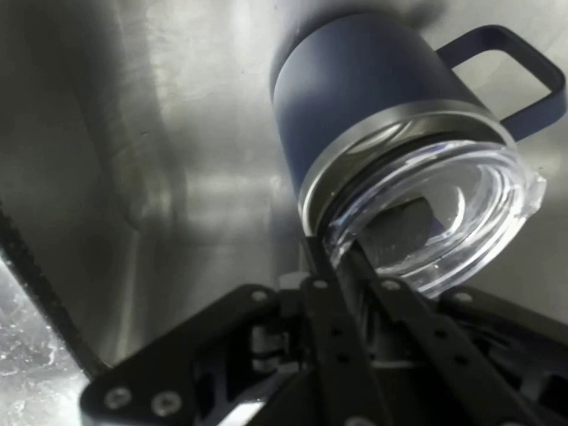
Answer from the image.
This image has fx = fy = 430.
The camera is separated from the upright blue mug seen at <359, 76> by 0.196 m.
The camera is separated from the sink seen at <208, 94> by 0.246 m.
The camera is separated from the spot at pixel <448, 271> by 0.205 m.
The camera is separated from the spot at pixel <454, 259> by 0.204 m.
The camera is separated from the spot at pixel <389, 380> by 0.092 m.
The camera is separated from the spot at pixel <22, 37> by 0.149 m.
